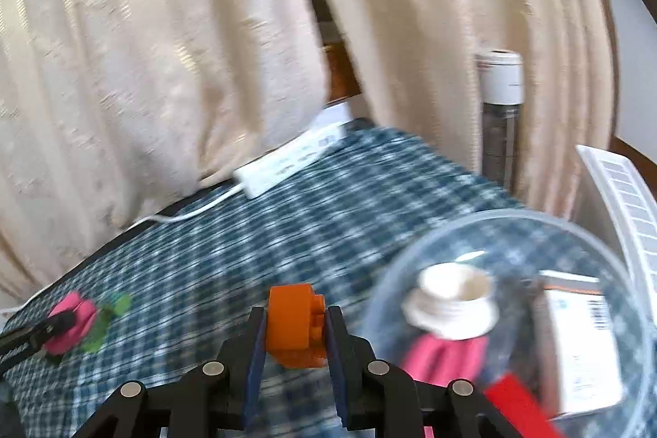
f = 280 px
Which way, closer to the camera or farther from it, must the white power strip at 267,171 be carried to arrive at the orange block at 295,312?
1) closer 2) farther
1)
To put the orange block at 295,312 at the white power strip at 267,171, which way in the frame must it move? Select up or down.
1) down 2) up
2)
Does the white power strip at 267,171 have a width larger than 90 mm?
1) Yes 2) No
2)
